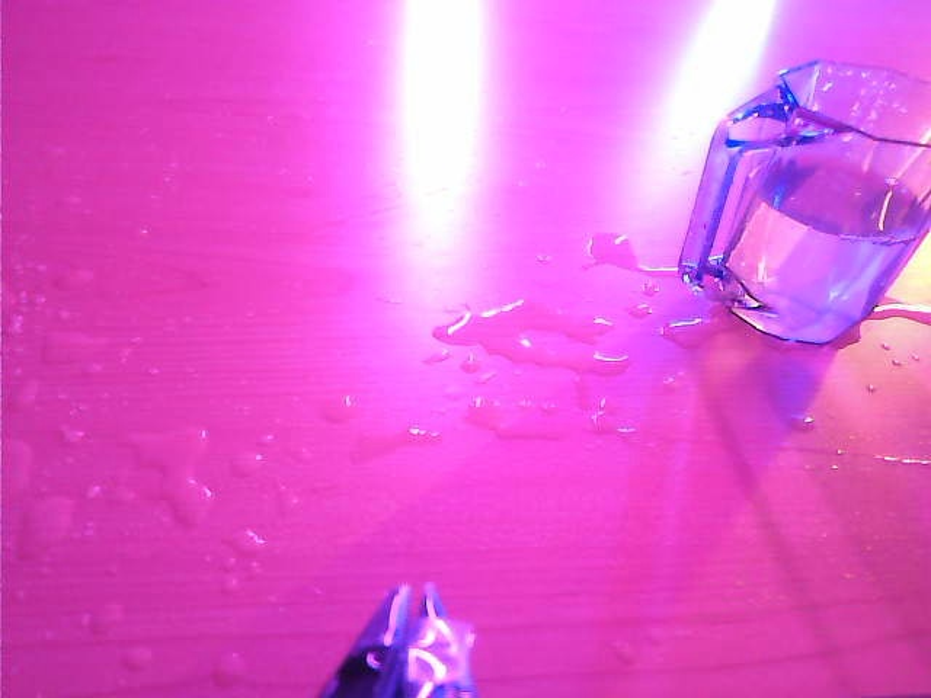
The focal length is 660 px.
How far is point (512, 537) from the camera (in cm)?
22.6
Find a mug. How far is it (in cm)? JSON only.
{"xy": [815, 204], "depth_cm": 26.0}
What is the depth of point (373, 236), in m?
0.35
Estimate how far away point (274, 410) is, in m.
0.26
